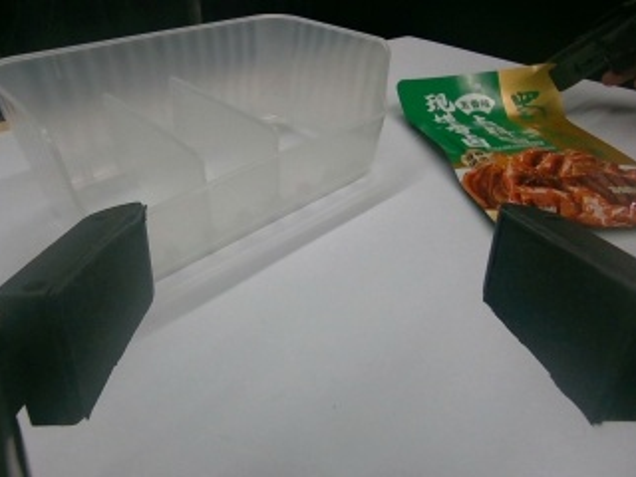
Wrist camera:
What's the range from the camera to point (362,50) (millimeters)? approx. 322mm
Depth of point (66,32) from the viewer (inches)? approx. 62.6in
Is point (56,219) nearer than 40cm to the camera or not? yes
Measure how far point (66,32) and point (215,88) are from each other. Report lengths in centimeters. approx. 165.2cm
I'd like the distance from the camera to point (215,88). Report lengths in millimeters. approx. 360mm
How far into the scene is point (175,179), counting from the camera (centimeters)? approx. 26.1cm
